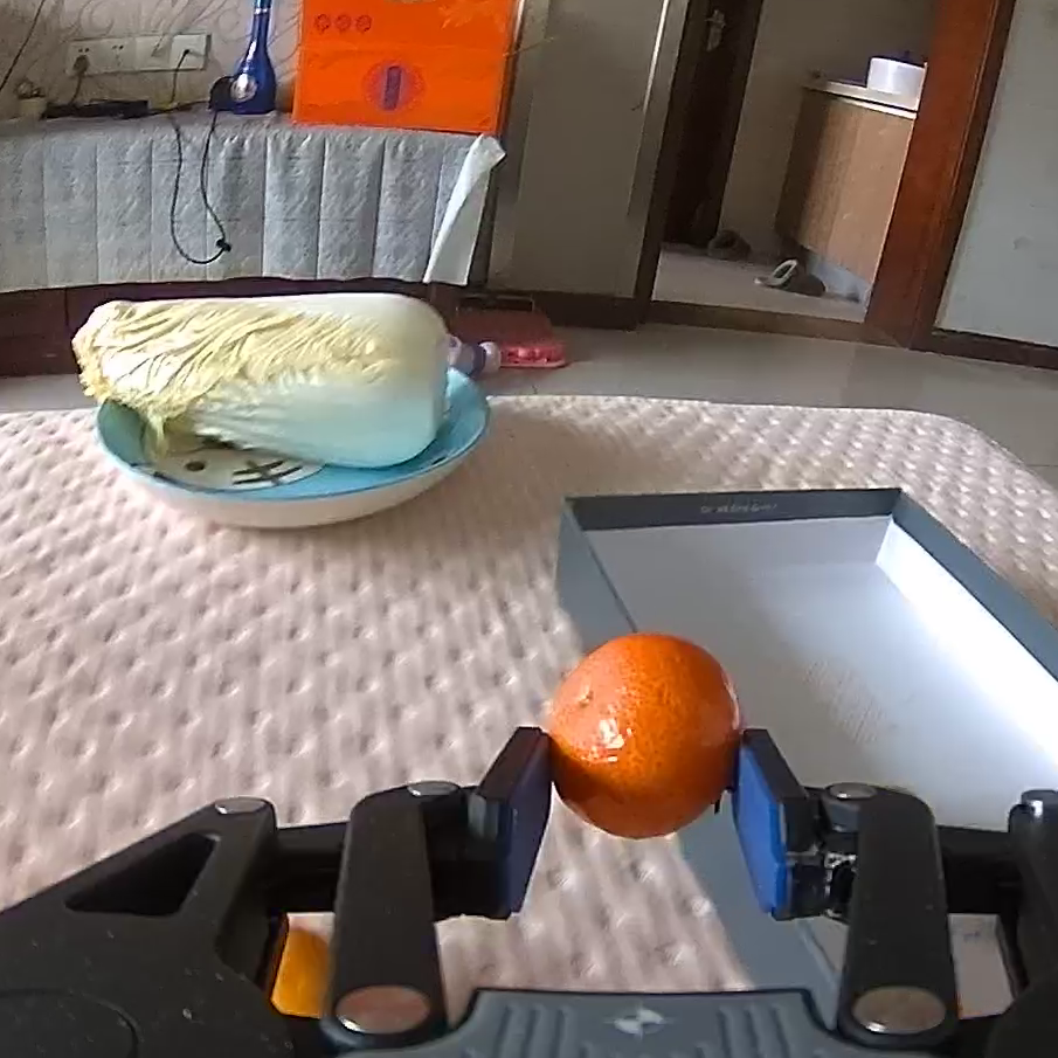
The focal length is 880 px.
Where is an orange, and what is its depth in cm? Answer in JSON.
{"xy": [642, 723], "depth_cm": 13.9}
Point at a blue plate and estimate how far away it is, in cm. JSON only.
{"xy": [207, 491], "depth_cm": 32.7}
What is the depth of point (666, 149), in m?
2.054
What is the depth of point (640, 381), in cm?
200.7
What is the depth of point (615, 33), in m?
1.838
